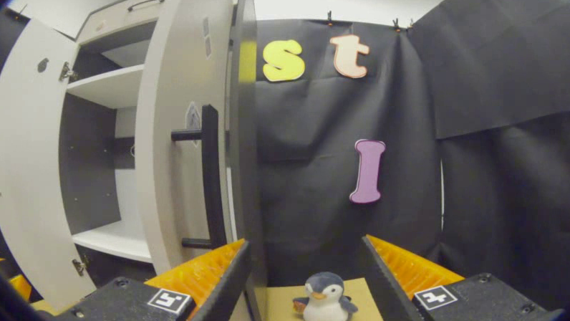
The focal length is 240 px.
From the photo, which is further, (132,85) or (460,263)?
(460,263)

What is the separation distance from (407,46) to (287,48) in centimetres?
60.6

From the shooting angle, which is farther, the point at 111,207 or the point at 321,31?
the point at 321,31

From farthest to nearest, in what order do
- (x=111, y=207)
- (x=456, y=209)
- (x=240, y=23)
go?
(x=456, y=209), (x=111, y=207), (x=240, y=23)

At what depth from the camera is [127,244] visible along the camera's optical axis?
457 millimetres

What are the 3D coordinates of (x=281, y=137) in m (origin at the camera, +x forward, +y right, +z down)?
(0.911, -0.016, -0.105)

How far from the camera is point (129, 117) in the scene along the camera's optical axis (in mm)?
639

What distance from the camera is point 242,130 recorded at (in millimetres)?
407

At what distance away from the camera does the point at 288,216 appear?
912 millimetres

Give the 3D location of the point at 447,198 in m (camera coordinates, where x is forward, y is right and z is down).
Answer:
(0.845, 0.739, 0.205)

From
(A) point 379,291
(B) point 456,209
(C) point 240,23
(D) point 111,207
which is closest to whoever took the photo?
(A) point 379,291

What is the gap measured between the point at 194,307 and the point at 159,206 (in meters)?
0.085

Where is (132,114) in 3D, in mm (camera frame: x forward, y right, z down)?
(641, -519, -170)

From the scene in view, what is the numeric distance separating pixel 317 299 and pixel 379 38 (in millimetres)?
1260

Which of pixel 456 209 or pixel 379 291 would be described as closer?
pixel 379 291

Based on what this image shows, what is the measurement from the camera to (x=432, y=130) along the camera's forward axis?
87.3 cm

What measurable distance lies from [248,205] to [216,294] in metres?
0.365

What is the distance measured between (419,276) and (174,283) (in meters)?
0.119

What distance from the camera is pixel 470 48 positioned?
22.26 inches

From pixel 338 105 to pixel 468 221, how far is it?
812 mm

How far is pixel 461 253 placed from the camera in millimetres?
732

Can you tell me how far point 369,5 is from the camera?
0.958 metres

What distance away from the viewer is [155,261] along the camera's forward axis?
13.0 cm
